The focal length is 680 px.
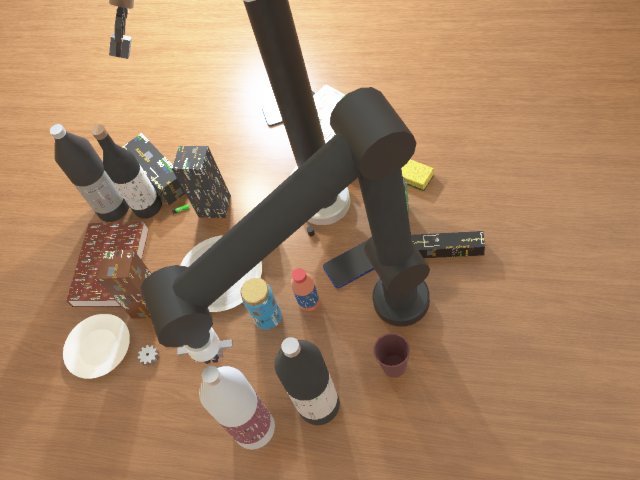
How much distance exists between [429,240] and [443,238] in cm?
3.1

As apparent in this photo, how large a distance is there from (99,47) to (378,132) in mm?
1463

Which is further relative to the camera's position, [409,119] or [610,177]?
[409,119]

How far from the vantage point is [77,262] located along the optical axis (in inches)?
65.28

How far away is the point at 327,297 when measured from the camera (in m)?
1.540

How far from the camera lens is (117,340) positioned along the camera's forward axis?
1560mm

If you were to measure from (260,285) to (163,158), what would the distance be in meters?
0.521

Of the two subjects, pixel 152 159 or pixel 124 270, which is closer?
pixel 124 270

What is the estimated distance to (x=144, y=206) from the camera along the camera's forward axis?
1698 mm

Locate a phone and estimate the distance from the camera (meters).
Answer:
(348, 266), 1.564 meters

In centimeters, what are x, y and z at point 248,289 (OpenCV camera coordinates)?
(-14.9, 10.3, 142.6)

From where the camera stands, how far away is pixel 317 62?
6.357ft

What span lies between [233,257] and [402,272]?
1.205 feet

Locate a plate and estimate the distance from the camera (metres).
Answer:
(96, 346), 1.562 metres

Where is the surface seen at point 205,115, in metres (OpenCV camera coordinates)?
(-0.318, -0.346, 1.897)

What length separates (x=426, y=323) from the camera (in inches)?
57.87

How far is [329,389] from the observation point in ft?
4.233

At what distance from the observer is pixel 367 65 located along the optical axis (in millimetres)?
1901

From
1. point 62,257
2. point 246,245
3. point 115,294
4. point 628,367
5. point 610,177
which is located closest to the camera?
point 246,245
